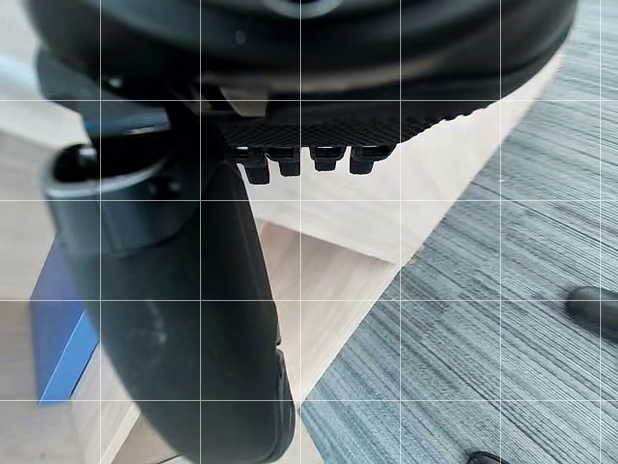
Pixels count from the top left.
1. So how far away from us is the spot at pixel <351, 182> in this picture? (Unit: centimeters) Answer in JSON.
{"estimate_cm": 33.1}
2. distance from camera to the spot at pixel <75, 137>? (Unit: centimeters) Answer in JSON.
{"estimate_cm": 15.4}
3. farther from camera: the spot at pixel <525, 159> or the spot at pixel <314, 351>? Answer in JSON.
{"estimate": "spot at pixel <314, 351>"}
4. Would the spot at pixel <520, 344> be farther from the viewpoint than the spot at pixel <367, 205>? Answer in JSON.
{"estimate": true}
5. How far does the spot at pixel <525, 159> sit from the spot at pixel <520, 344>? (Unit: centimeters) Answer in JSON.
{"estimate_cm": 33.8}
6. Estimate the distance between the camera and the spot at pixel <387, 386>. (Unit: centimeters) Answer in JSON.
{"estimate_cm": 61.8}
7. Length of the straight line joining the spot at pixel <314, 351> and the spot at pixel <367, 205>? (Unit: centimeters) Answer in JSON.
{"estimate_cm": 42.0}
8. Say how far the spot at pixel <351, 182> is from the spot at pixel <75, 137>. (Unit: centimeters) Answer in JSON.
{"estimate_cm": 24.6}
